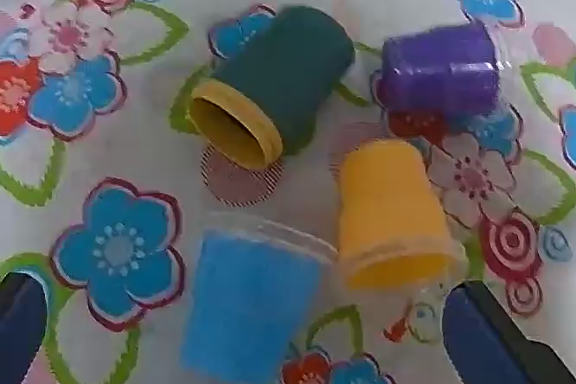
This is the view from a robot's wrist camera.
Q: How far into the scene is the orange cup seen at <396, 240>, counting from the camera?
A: 9.9 in.
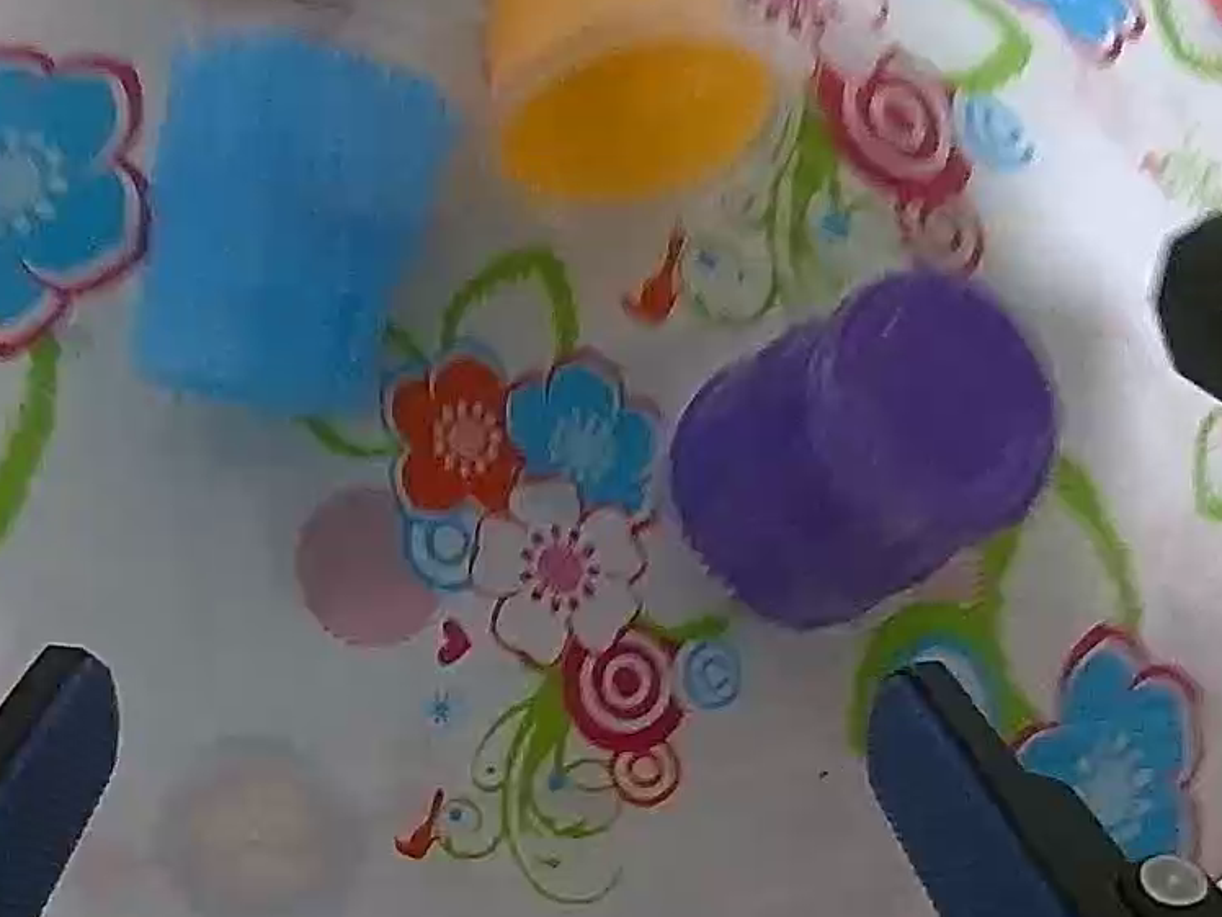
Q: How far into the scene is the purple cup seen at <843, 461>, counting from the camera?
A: 6.6 in.
